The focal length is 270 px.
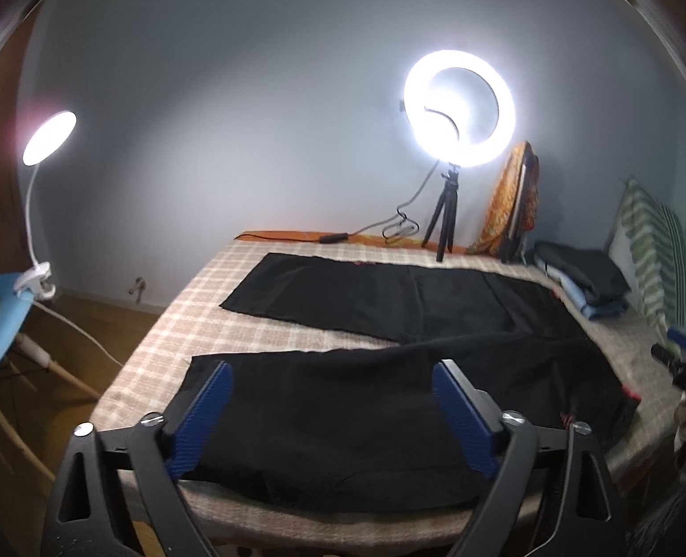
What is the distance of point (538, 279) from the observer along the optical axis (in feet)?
1.758

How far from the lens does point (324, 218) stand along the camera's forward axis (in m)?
0.619

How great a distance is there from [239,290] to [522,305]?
49.3 cm

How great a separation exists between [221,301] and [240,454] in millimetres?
270

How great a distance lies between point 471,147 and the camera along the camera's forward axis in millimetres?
468

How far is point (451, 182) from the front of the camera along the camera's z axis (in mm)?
512

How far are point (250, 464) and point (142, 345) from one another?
244mm

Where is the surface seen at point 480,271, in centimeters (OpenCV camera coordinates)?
(28.4, -1.5, 51.6)

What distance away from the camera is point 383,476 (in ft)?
0.583

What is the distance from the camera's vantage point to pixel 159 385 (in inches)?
9.60

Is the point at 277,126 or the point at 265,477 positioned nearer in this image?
the point at 265,477

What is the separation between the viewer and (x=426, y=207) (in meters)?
0.584

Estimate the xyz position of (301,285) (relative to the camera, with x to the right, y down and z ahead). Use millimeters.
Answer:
(-67, 11, 438)

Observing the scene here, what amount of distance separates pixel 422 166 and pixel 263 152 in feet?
1.135

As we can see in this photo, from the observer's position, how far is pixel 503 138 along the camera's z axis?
1.464 feet

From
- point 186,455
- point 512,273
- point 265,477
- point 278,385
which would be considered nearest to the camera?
point 186,455

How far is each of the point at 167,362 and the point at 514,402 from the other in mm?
422

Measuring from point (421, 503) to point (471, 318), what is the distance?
0.293m

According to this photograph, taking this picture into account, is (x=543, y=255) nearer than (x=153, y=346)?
No

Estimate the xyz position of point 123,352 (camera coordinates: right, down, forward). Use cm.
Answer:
(-71.4, 23.6, 65.3)

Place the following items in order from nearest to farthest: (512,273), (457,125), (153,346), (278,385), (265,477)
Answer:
(265,477)
(278,385)
(153,346)
(457,125)
(512,273)

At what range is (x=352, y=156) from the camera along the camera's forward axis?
0.543 m

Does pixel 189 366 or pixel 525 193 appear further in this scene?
pixel 525 193
